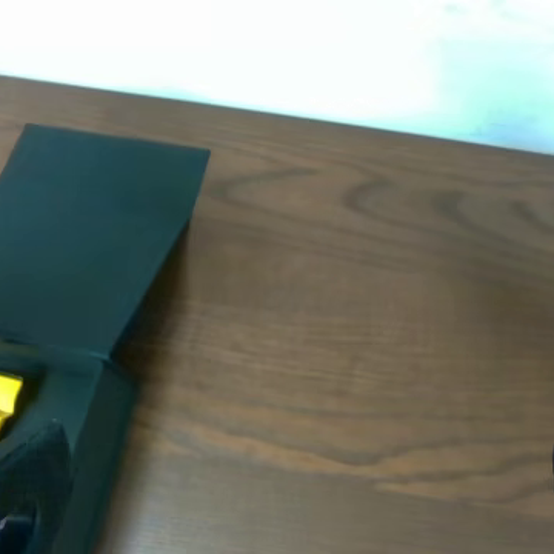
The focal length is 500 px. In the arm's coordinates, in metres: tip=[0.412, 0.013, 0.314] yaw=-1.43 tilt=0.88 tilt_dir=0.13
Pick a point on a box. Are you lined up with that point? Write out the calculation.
Box: pixel (13, 294)
Going straight down, the gripper lands at: (302, 502)
Error right in the image ≈ -0.224 m
Error up in the image ≈ 0.143 m
Image right, in the arm's axes = (cos(yaw), sin(yaw)) = (cos(-1.43), sin(-1.43)) = (0.140, -0.990)
Image up, in the arm's axes = (-sin(yaw), cos(yaw)) = (0.990, 0.140)
Move = error right × image right + error up × image up = -0.224 × (0.140, -0.990) + 0.143 × (0.990, 0.140) = (0.110, 0.242) m
New position = tip + move = (0.412, 0.013) + (0.110, 0.242) = (0.522, 0.255) m
Length of the move = √(0.110² + 0.242²) = 0.266 m
Lined up (within 0.02 m)? 0.266 ≥ 0.02, so no
